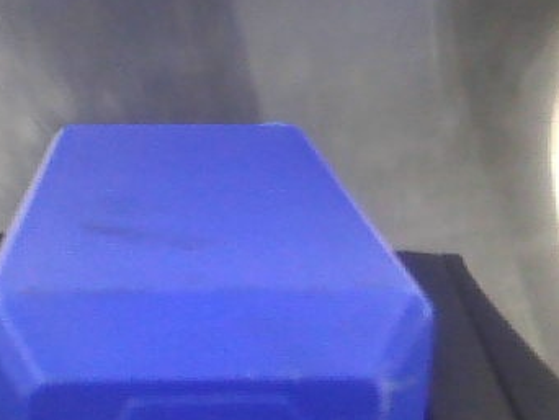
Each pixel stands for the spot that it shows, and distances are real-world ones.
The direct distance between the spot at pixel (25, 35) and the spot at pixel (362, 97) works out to 14.2 centimeters.
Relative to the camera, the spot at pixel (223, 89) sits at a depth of 32.8 centimeters.
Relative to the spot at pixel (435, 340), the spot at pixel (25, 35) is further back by 22.3 centimeters.
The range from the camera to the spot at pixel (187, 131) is 13.0 centimeters.
